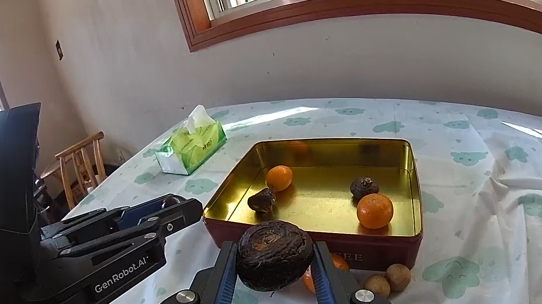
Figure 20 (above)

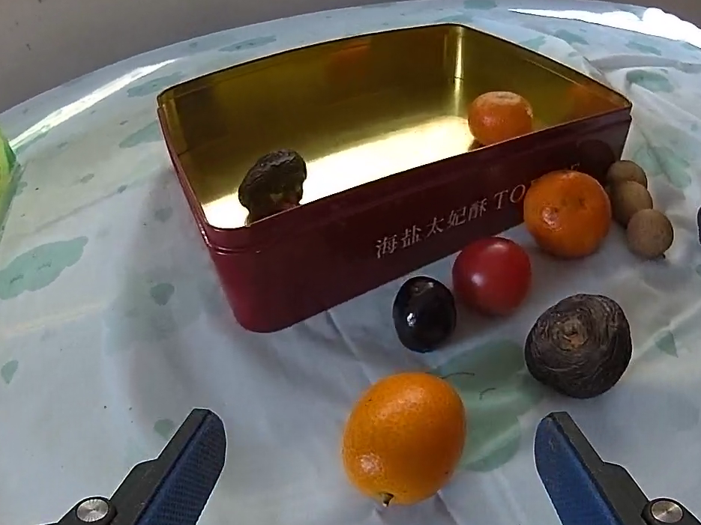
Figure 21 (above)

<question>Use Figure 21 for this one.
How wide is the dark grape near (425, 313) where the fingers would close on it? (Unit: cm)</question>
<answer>2.4cm.</answer>
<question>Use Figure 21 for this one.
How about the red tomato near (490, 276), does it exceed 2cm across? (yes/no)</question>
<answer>Yes.</answer>
